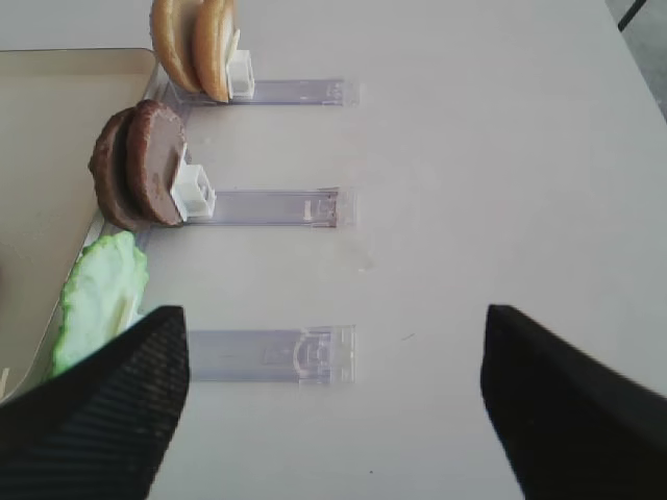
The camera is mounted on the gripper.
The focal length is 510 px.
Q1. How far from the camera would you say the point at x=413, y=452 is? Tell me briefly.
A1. 29.9 centimeters from the camera.

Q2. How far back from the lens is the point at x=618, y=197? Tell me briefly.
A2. Estimated at 40.8 centimeters.

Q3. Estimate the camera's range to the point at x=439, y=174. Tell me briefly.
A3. Roughly 43.0 centimeters.

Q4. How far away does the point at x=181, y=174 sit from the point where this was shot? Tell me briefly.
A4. Roughly 38.3 centimeters.

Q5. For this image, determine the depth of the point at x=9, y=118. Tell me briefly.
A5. Roughly 49.1 centimeters from the viewpoint.

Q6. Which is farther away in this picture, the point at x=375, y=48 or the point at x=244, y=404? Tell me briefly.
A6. The point at x=375, y=48 is farther.

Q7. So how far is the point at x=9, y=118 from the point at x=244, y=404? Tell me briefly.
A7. Somewhere around 37.6 centimeters.

